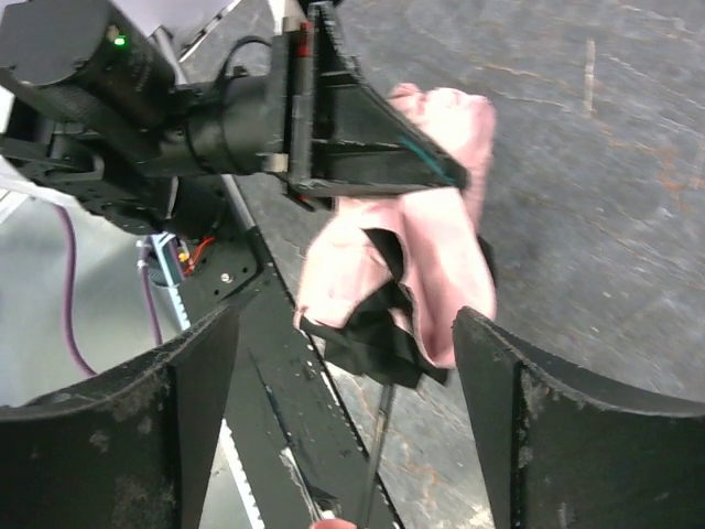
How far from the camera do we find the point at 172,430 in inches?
3.68

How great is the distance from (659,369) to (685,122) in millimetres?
174

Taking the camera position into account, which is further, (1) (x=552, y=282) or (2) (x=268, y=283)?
(2) (x=268, y=283)

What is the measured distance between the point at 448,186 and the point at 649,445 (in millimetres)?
174

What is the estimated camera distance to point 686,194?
294 millimetres

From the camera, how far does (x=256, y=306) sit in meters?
0.425

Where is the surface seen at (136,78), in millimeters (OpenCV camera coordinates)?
(-105, -91, 208)

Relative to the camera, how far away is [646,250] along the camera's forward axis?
0.298 meters

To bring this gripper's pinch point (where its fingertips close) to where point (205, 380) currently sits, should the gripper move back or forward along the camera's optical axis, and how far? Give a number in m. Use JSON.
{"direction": "back", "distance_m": 0.035}

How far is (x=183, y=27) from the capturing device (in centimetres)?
58.1

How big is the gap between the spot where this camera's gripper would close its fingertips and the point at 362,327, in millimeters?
57

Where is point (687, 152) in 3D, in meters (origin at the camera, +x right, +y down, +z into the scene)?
(0.236, -0.079, 0.299)

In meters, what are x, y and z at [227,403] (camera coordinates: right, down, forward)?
(-0.118, 0.132, 0.413)

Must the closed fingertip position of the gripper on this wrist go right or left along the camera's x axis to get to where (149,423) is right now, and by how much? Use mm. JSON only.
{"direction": "left", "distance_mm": 37}

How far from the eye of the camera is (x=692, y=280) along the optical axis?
28.3 cm

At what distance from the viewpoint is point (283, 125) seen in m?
0.221

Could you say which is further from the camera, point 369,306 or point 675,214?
point 675,214

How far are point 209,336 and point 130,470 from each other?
0.046 m

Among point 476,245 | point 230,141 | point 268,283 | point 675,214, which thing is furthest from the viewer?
point 268,283

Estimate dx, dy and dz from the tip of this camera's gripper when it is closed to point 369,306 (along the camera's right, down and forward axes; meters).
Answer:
(0.011, 0.001, 0.052)

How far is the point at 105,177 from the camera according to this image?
272mm

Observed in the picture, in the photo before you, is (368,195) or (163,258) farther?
(163,258)

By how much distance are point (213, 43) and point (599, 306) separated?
1.709 ft

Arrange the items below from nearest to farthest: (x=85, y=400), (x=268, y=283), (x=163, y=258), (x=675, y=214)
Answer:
(x=85, y=400) → (x=675, y=214) → (x=268, y=283) → (x=163, y=258)

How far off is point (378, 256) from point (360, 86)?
0.298ft

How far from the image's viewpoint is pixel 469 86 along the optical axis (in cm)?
37.8

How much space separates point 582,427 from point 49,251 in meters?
0.699
